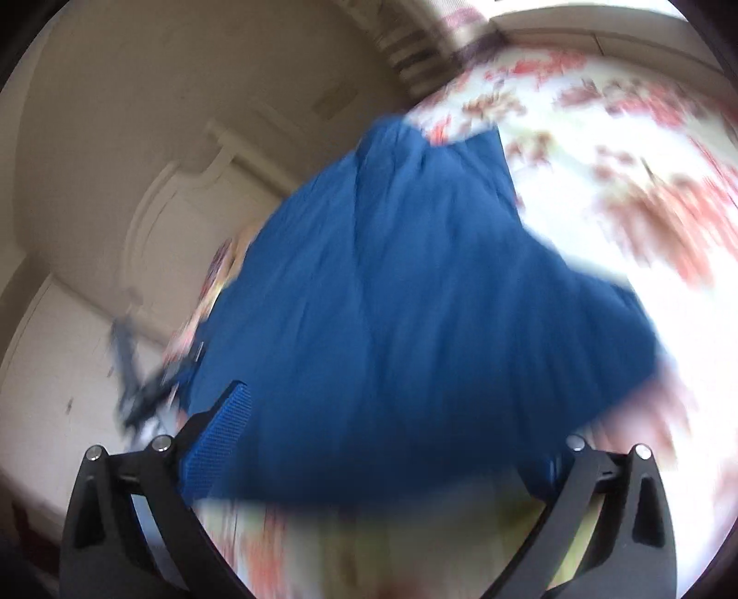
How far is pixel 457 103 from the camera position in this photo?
285 mm

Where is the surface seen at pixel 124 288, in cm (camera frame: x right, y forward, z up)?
(-173.7, 147.7, 10.6)

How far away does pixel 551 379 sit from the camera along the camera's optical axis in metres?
0.082

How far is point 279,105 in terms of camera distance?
0.882m

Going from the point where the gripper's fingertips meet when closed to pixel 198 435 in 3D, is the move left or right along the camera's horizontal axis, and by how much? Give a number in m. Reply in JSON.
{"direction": "left", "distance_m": 0.054}

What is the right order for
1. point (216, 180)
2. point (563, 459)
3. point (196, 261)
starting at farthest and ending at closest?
point (196, 261) → point (216, 180) → point (563, 459)

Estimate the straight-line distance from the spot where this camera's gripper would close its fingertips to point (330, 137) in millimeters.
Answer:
1136

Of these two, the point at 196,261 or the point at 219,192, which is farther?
the point at 196,261

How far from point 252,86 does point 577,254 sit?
120.7 cm

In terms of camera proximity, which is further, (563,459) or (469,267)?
(469,267)

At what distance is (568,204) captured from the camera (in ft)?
0.403

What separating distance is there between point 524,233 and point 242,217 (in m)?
1.328

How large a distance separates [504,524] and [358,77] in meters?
1.221

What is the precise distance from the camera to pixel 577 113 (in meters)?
0.138

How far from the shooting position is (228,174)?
1047 millimetres

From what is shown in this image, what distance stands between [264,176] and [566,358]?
1251 mm

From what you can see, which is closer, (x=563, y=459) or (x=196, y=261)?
(x=563, y=459)

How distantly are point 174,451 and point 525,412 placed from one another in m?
0.115

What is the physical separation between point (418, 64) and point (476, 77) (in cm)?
44.5

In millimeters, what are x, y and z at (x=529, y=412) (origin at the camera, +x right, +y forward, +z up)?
(56, 82, -38)

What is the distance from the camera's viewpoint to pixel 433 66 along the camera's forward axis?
1.868ft

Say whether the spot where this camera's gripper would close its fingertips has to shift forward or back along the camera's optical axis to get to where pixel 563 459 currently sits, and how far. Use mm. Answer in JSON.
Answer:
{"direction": "back", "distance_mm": 69}

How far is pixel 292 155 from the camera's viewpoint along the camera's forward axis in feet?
3.452

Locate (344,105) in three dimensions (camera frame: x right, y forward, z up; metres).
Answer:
(-0.091, 0.919, 0.774)

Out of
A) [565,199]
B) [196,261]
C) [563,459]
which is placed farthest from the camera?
[196,261]

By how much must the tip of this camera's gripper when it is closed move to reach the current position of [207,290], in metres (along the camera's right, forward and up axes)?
(-0.657, 0.909, 0.086)

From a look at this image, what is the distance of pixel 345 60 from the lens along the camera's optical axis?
2.546 ft
